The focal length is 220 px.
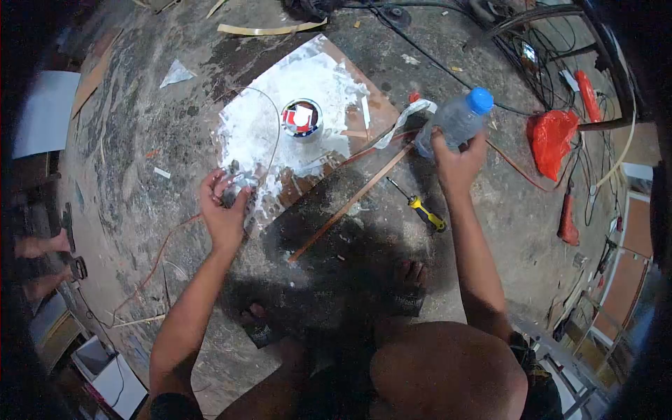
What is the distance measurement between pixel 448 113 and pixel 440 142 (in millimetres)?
53

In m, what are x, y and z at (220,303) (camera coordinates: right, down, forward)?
(-0.317, 0.236, 0.479)

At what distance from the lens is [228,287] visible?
47.2 centimetres

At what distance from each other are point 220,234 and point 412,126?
0.425 metres

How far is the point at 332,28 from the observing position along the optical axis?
365mm

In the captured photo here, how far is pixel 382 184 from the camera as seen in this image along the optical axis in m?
0.444

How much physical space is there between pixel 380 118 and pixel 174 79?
56.6 centimetres

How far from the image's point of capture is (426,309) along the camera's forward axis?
519 mm

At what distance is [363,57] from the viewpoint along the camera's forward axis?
0.385m

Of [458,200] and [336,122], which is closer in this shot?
[458,200]

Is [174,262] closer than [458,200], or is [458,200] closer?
[458,200]

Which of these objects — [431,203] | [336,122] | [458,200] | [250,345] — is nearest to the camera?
[458,200]

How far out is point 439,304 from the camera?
20.38 inches

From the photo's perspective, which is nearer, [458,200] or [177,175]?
[458,200]

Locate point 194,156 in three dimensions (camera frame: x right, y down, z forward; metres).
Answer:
(-0.343, -0.140, 0.415)

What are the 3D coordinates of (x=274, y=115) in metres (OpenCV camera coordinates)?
(-0.135, -0.207, 0.402)

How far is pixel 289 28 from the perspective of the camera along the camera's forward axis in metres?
0.356

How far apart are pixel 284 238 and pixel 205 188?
205mm

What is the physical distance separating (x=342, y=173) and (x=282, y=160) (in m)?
0.125

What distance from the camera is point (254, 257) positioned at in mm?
461

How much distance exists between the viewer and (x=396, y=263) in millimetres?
463

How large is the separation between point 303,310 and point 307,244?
0.171 m

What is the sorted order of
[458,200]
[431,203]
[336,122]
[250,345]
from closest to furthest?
1. [458,200]
2. [336,122]
3. [431,203]
4. [250,345]
